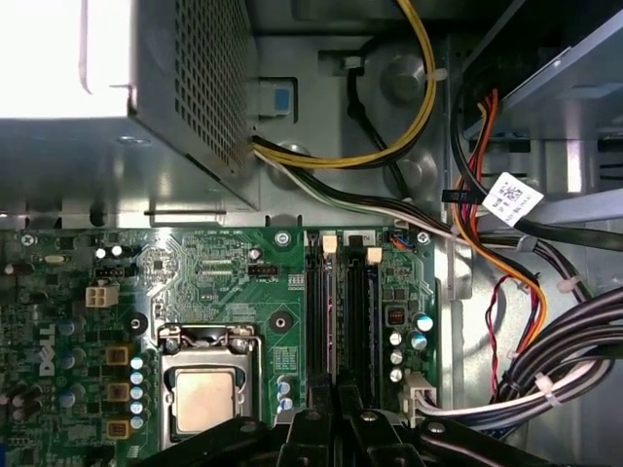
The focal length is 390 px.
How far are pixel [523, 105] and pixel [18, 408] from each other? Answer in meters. ~0.279 meters
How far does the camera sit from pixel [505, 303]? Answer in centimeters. Roughly 21.6 centimeters.
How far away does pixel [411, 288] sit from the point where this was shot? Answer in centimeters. 19.9 centimeters or so.
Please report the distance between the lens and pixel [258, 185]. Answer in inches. Its depth is about 8.0 inches.
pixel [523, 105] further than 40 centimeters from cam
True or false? false
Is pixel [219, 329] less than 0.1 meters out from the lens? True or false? false
